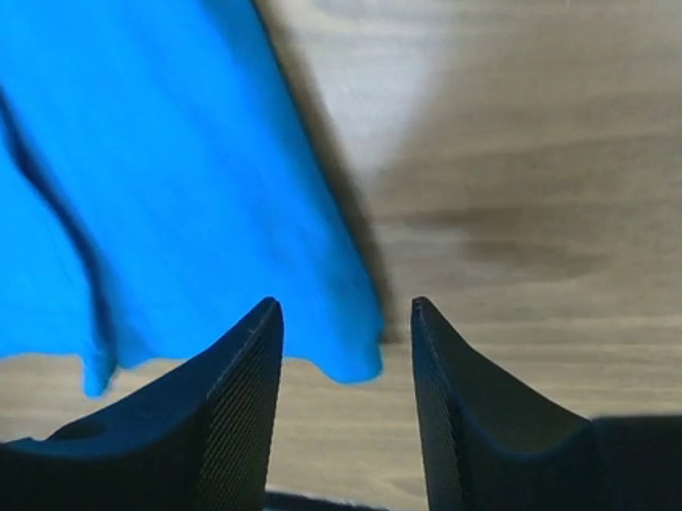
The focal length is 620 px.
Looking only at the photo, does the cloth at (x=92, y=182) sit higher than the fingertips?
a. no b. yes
b.

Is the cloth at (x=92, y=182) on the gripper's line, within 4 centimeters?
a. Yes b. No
b.

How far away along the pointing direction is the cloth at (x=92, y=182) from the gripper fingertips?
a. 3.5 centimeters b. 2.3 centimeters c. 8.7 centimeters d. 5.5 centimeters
d.

